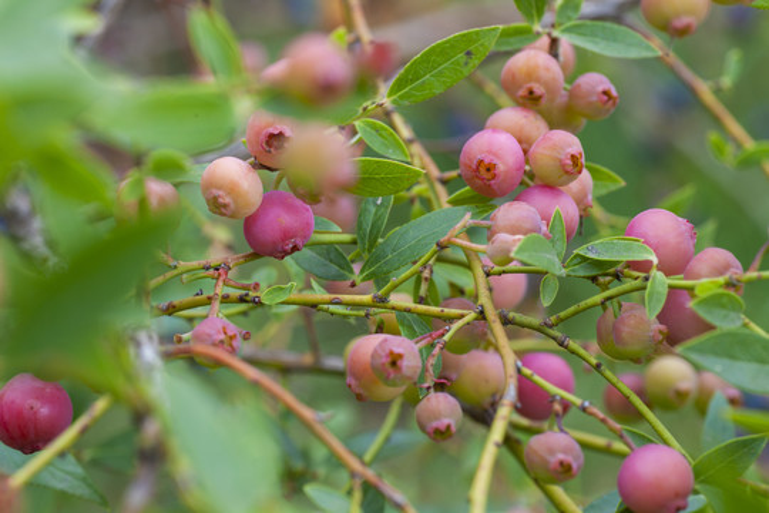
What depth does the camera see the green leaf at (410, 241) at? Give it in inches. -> about 8 inches
